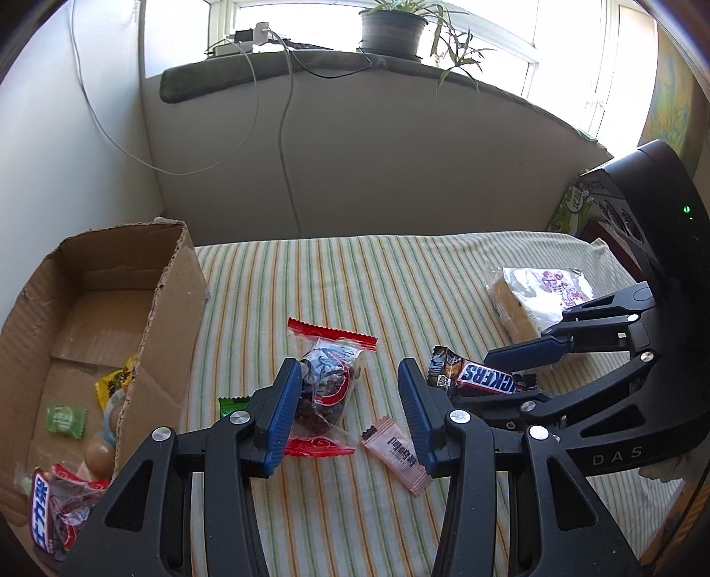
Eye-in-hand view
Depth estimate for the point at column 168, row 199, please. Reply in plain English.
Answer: Depth: 48.7 cm.
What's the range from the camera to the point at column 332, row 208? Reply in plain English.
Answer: The camera is 58.6 cm from the point at column 332, row 208.
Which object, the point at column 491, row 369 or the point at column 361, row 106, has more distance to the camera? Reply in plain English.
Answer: It would be the point at column 361, row 106.
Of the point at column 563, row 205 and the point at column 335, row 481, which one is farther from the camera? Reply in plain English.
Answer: The farther one is the point at column 563, row 205.
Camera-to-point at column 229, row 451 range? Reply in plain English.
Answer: It's 6.0 cm away.
